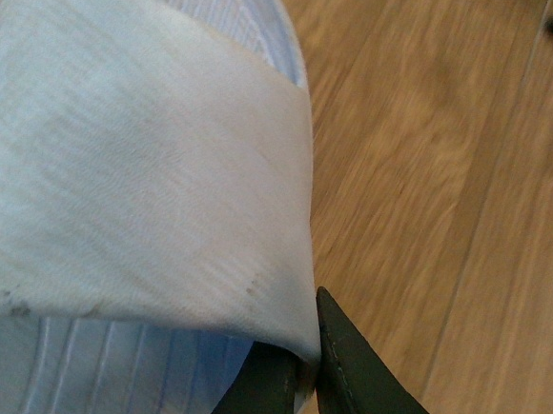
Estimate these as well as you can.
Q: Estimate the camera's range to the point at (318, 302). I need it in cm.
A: Around 7.8 centimetres.
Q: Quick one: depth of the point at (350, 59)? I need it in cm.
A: Around 26.6 centimetres.
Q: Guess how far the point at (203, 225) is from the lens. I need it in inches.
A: Around 2.6 inches.
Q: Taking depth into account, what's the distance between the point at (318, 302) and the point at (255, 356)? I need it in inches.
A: Around 0.7 inches.
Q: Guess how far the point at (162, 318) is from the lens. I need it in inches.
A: Around 2.5 inches.
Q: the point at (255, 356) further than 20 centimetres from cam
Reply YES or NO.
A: NO.
